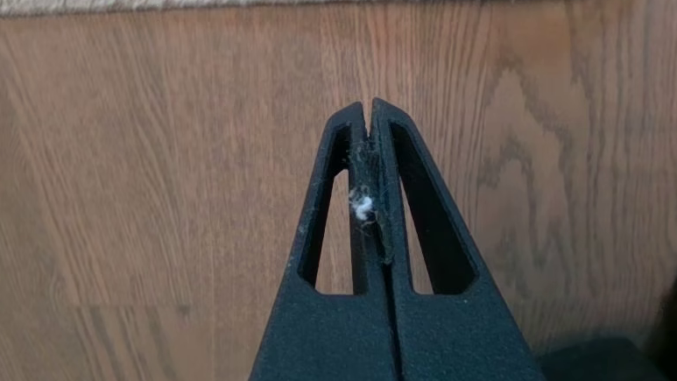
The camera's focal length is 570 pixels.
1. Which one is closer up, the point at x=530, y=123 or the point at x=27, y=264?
point at x=530, y=123
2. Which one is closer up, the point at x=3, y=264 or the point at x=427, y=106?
point at x=427, y=106
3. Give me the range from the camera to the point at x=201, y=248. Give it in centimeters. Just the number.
51.2
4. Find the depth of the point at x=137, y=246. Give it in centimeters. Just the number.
51.2
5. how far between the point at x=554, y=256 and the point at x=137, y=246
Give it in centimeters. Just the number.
37.5
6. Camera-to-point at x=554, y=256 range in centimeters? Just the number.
51.4
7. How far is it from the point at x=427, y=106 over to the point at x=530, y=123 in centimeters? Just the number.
8.4
